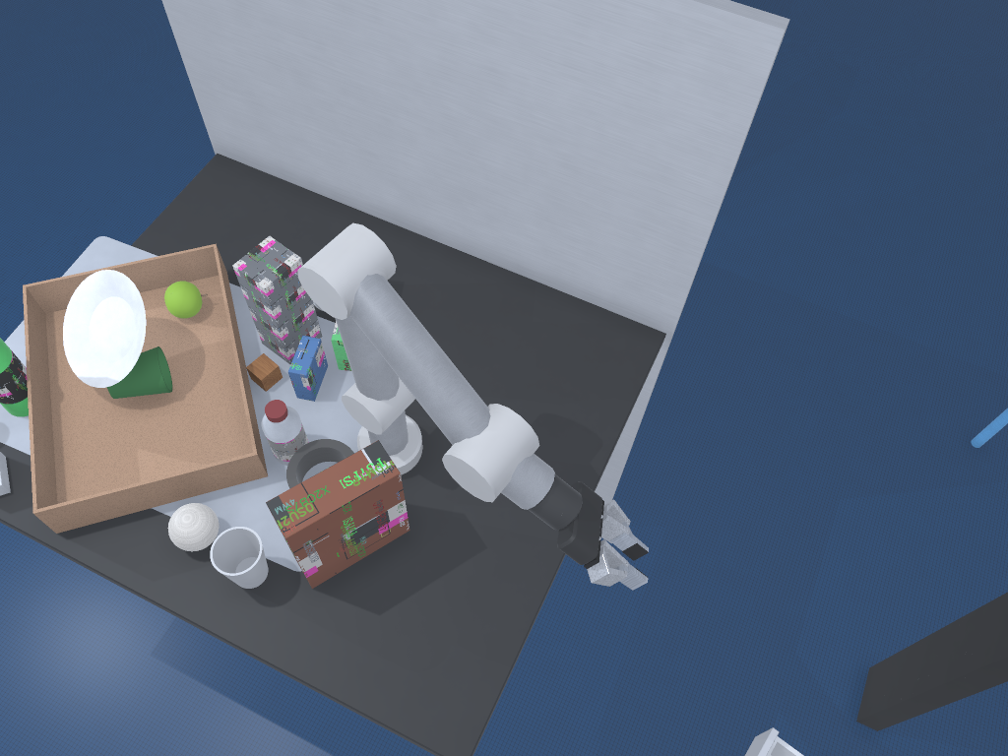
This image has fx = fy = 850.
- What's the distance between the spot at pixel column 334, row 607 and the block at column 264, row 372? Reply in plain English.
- The 3D distance between the spot at pixel column 334, row 607 and the block at column 264, row 372 comes to 0.38 m.
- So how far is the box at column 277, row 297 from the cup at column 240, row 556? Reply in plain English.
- The straight-line distance between the box at column 277, row 297 and the cup at column 240, row 556 is 0.37 m.
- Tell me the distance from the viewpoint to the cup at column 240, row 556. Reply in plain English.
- In this image, the depth of the cup at column 240, row 556 is roughly 1.18 m.
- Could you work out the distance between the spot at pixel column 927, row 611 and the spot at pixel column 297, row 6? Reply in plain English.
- The vector from the spot at pixel column 927, row 611 to the spot at pixel column 297, row 6 has a length of 1.94 m.
